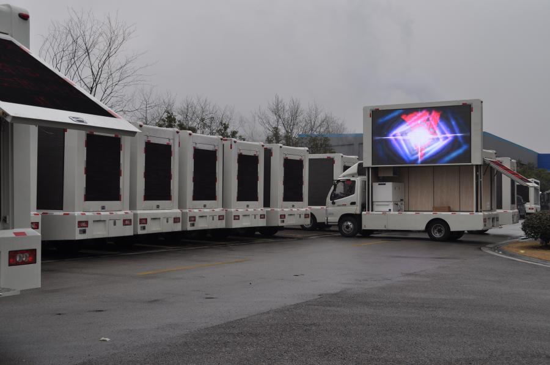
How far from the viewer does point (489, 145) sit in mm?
72938

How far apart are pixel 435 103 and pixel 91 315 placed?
1569cm

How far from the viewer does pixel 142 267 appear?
1290 cm

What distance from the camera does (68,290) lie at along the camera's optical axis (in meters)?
9.74

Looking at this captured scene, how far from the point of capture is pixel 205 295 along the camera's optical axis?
9.25m

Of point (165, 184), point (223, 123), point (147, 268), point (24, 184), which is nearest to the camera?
point (24, 184)

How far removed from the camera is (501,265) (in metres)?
13.8

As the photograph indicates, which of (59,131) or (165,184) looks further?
(165,184)

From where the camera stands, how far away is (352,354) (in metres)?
5.85

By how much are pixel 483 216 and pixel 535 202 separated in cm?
1829

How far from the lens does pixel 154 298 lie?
8977 millimetres

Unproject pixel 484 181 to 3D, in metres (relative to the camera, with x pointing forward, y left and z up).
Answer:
(22.72, -7.74, 0.02)

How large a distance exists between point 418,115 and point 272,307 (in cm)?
1429

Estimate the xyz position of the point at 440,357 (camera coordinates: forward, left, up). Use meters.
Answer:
(5.77, -1.55, -1.64)

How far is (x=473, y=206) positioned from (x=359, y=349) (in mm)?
15924

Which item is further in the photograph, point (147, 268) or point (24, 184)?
point (147, 268)

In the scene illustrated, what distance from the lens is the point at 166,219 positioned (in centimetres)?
1706

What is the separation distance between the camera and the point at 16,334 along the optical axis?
6.65 meters

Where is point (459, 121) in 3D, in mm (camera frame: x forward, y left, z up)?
(20281, -6084, 1991)

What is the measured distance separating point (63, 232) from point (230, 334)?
8.74 metres

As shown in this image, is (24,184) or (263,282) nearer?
(24,184)

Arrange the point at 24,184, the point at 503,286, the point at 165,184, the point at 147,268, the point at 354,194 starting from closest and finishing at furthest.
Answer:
the point at 24,184, the point at 503,286, the point at 147,268, the point at 165,184, the point at 354,194

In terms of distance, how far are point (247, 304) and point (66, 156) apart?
772 cm
